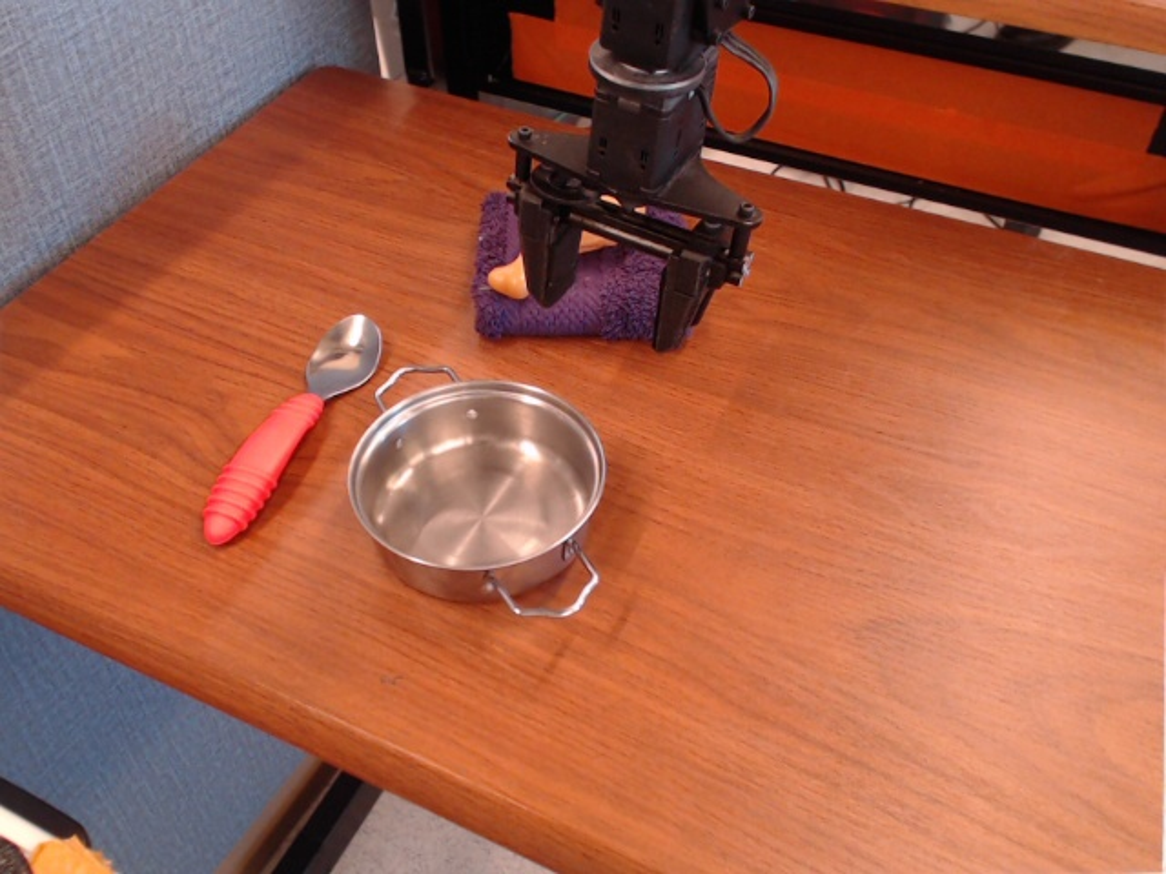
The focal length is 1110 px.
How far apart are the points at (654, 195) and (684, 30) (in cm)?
6.0
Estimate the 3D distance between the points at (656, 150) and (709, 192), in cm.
3.0
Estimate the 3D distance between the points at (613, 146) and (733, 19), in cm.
5.8
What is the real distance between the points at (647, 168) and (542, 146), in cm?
4.8
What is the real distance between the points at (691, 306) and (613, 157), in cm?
6.2
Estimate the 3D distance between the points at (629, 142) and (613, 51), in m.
0.032
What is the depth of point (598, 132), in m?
0.390
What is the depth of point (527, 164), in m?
0.426
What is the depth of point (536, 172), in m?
0.423
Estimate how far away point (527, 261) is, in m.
0.439
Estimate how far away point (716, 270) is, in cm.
40.9
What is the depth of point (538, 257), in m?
0.435
